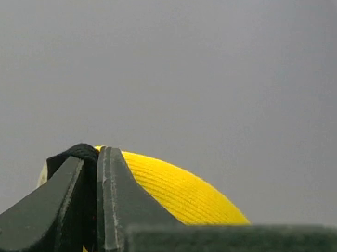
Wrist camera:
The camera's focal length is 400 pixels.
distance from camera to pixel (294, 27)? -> Depth: 0.739 m.
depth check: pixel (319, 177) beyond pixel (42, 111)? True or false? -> True.
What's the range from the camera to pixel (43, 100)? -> Close to 0.571 m.
